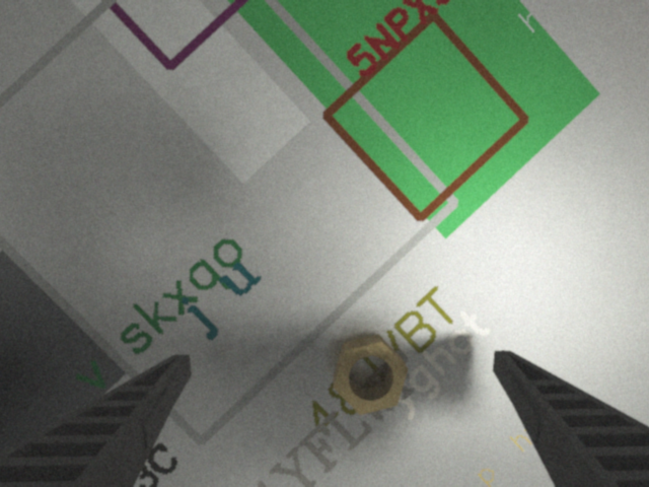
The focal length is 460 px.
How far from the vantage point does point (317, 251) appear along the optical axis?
14.1 centimetres

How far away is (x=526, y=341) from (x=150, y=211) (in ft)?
0.401

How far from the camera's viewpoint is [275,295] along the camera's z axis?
14.2 cm

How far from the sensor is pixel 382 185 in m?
0.140

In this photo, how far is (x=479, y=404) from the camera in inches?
5.60

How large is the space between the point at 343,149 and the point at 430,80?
0.111ft

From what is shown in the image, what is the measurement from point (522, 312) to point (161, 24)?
14.0 cm

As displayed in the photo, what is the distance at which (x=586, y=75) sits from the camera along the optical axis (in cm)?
13.8

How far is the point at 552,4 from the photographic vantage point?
0.137m

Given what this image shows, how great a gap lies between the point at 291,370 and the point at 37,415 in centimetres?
7.7

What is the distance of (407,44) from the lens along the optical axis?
138 millimetres

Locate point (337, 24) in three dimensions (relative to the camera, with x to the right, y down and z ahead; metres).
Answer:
(0.004, -0.066, 0.138)

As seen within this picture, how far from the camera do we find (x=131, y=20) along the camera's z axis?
0.455 feet

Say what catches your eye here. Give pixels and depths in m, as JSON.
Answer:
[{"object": "nut", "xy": [375, 394], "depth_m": 0.136}]

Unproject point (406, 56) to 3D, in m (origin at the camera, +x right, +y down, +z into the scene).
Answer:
(0.025, -0.057, 0.138)
